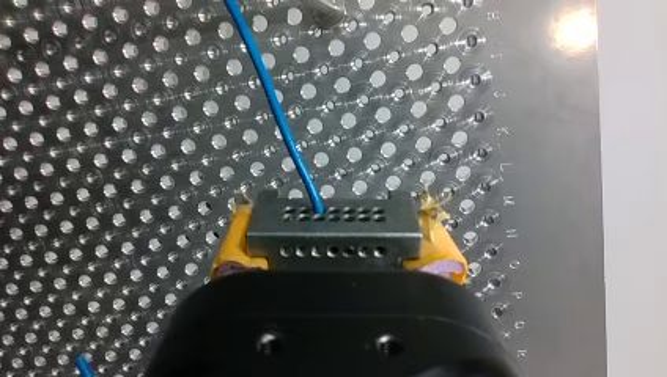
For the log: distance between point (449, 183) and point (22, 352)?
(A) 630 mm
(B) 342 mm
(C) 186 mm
(B)
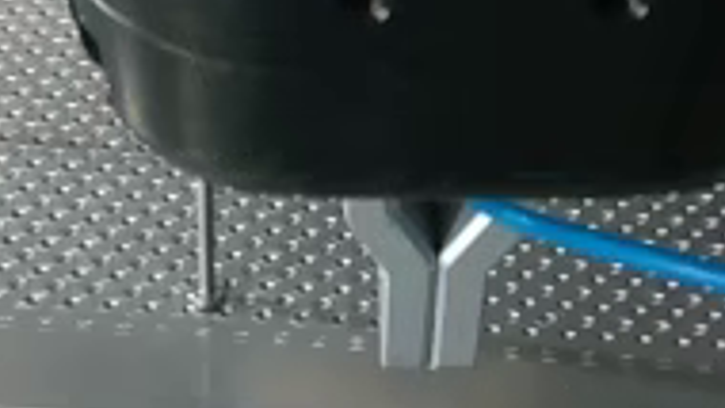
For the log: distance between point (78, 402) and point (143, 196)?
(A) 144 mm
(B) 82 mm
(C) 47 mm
(A)
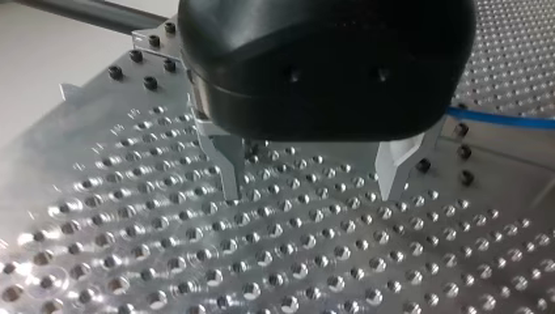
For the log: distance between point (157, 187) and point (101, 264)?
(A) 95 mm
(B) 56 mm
(B)
